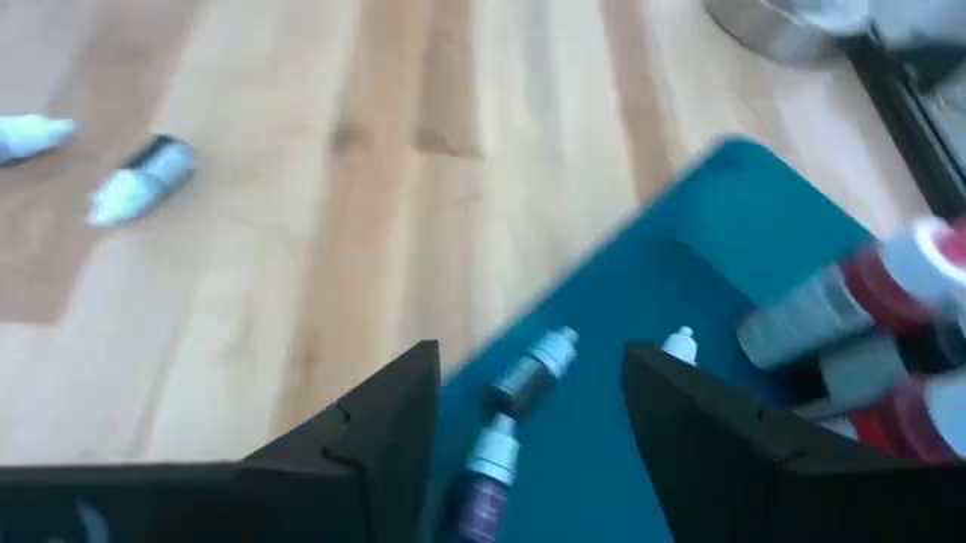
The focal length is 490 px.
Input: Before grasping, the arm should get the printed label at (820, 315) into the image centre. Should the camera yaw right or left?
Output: right
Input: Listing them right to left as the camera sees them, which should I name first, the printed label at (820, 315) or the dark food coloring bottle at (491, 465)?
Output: the printed label
